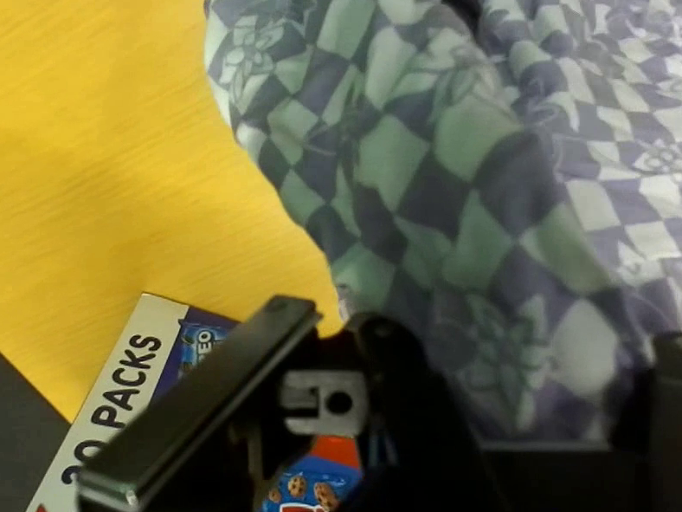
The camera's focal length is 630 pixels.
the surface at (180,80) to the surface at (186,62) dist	1.3 cm.
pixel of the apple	Not visible.
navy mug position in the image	Not visible.
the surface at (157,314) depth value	50.1 cm.
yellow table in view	1.
